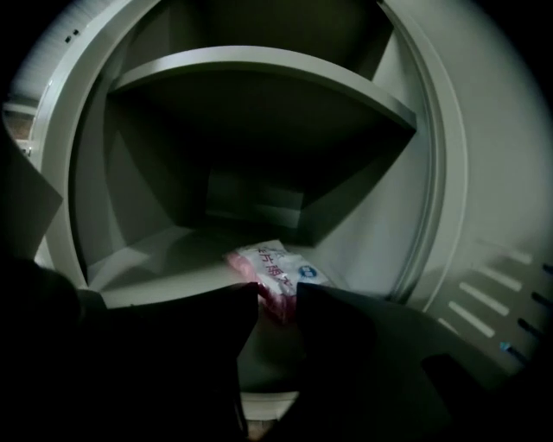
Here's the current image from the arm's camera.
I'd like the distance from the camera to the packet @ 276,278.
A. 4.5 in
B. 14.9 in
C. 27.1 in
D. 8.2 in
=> A
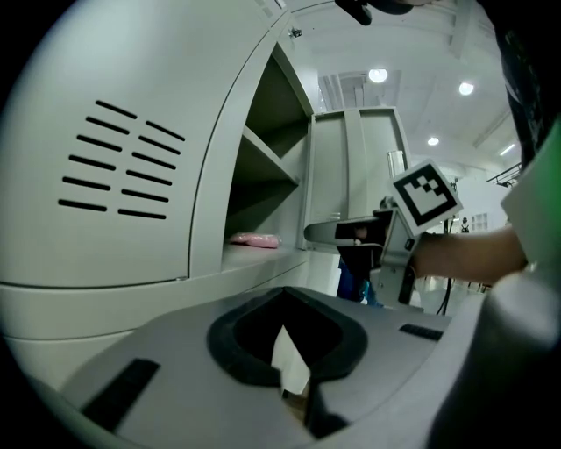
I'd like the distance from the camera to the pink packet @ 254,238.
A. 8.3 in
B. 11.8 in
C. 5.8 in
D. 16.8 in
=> B
